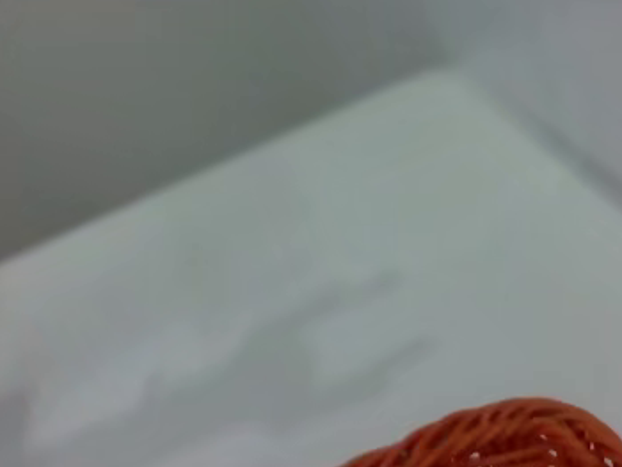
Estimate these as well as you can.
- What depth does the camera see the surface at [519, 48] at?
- 62.6 centimeters
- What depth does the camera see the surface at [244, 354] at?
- 60.4 centimeters
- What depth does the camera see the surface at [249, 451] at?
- 53.9 centimeters
